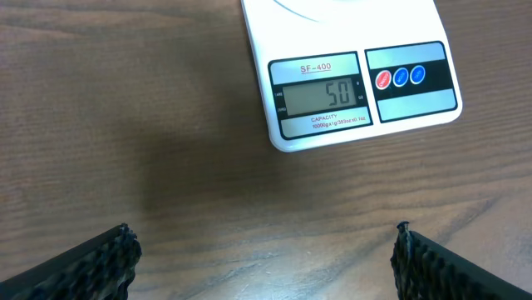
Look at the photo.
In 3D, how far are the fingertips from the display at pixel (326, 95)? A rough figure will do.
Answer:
5 inches
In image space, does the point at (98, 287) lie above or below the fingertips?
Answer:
below
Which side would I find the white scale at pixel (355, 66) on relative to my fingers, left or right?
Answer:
right
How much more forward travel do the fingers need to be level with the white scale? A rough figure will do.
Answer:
5 inches
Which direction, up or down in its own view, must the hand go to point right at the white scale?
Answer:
up
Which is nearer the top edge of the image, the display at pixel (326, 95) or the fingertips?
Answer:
the display at pixel (326, 95)
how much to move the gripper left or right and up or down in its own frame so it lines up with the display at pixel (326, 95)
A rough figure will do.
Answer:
2 inches right and 1 inch up
